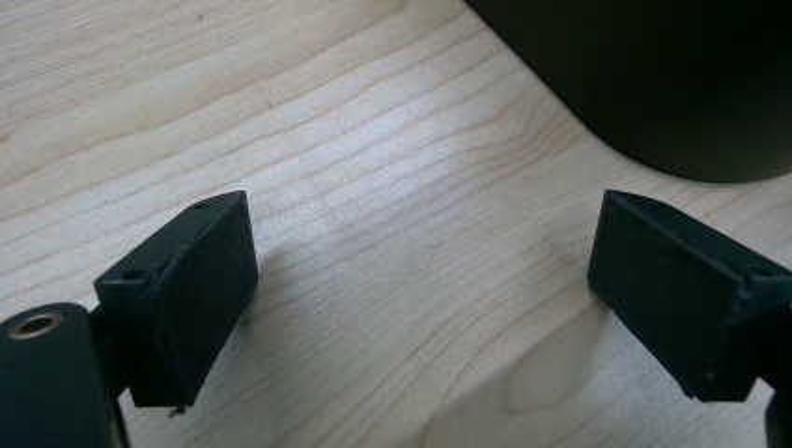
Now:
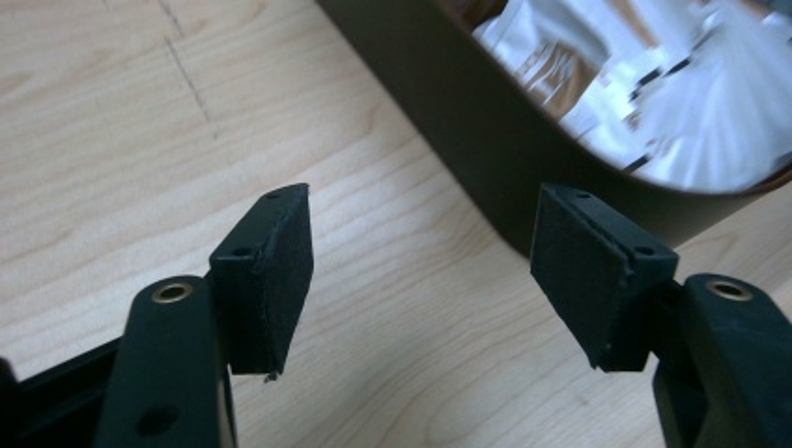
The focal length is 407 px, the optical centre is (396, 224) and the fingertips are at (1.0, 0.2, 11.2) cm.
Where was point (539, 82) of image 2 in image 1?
out of view
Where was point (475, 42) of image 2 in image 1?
out of view
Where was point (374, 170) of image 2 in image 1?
[410, 53]
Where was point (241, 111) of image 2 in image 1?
out of view
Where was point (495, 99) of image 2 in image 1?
out of view
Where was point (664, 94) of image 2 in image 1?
out of view
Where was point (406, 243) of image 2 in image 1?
[460, 141]
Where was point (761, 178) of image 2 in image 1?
out of view
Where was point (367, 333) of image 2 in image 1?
[411, 258]
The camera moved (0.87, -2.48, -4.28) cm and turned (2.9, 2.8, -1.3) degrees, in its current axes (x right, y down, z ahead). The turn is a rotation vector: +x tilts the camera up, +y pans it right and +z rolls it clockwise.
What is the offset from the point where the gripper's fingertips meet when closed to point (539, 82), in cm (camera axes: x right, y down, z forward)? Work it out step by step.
In image 1: out of view, so can't triangulate
Depth by eye ~ 15.5 cm
Right of the camera = (x - centre x) * depth / focal length = (539 - 396) * 15.5 / 407 = 5.4 cm
Down from the camera = (y - centre y) * depth / focal length = (82 - 224) * 15.5 / 407 = -5.4 cm
From the fingertips = (right, down, depth) - fingertips = (5.4, -5.4, 15.5) - (1.0, 0.2, 11.2) = (4.4, -5.6, 4.3) cm
If I closed now, would that point be between the fingertips? no
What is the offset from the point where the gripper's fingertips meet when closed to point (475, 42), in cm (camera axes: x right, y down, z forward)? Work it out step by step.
In image 1: out of view, so can't triangulate
Depth by eye ~ 12.4 cm
Right of the camera = (x - centre x) * depth / focal length = (475 - 396) * 12.4 / 407 = 2.4 cm
Down from the camera = (y - centre y) * depth / focal length = (42 - 224) * 12.4 / 407 = -5.5 cm
From the fingertips = (right, down, depth) - fingertips = (2.4, -5.5, 12.4) - (1.0, 0.2, 11.2) = (1.4, -5.7, 1.2) cm
If I closed now, would that point be between the fingertips? no
